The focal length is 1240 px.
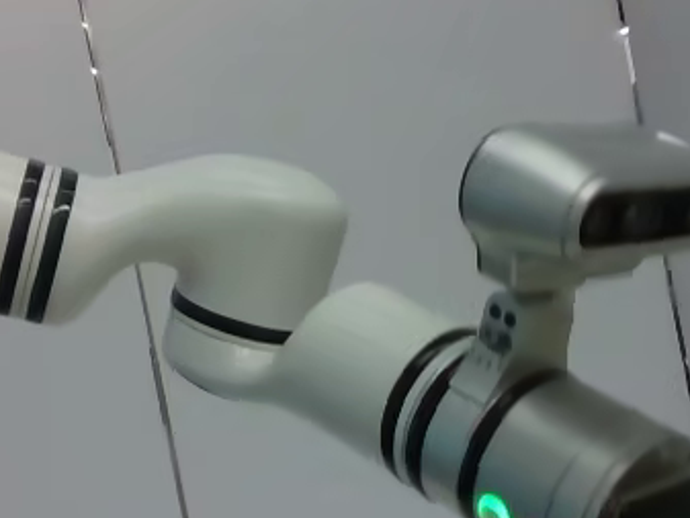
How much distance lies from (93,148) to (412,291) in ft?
0.801

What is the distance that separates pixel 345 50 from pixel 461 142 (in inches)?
4.25

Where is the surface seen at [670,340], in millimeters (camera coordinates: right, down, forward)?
(252, 63, 950)

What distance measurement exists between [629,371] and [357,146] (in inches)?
10.65

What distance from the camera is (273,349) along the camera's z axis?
0.492 m

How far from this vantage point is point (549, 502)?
1.321ft

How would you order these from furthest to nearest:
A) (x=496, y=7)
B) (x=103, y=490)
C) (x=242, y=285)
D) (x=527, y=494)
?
(x=496, y=7)
(x=103, y=490)
(x=242, y=285)
(x=527, y=494)

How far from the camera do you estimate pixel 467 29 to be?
36.45 inches

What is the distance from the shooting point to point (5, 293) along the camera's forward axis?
460mm

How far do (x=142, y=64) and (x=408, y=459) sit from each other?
492mm

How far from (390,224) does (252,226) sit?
1.383 ft

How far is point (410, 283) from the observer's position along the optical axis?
2.948 ft

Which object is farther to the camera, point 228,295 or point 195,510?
point 195,510

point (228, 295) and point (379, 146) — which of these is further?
point (379, 146)

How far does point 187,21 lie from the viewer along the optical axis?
0.872 m

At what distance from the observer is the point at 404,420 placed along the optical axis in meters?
0.444

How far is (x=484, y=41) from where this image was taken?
3.047ft

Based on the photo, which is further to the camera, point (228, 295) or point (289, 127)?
point (289, 127)

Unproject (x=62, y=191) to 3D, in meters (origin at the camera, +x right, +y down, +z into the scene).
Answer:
(-0.105, -0.025, 0.467)

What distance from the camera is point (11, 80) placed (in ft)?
2.749

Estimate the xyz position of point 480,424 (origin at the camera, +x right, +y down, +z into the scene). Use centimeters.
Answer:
(4.7, 5.7, 42.5)

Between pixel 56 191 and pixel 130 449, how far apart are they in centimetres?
40.3

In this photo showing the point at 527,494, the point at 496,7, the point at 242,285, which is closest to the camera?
the point at 527,494
